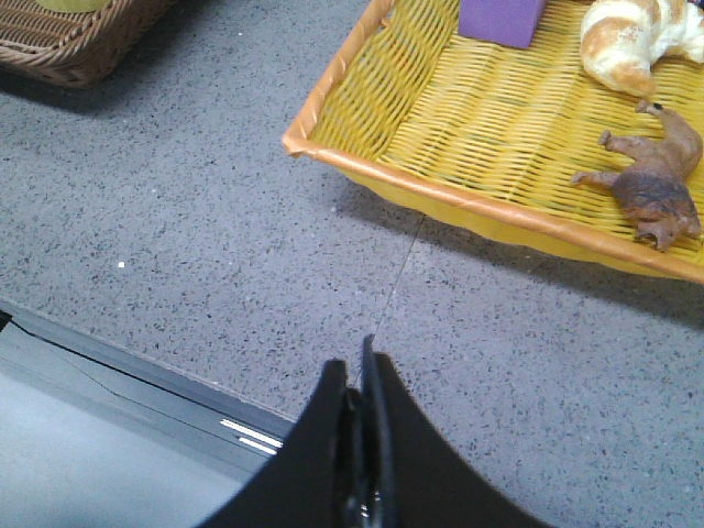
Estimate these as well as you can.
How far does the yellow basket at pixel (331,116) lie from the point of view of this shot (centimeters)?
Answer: 34.0 centimeters or so.
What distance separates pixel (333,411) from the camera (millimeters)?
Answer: Somewhere near 89 millimeters.
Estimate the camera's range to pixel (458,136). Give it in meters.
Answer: About 0.391 meters.
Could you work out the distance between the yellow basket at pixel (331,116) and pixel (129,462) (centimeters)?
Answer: I'd say 96.9 centimeters.
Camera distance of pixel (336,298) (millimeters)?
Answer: About 341 millimeters from the camera.
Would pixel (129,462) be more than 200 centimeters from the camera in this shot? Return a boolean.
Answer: false
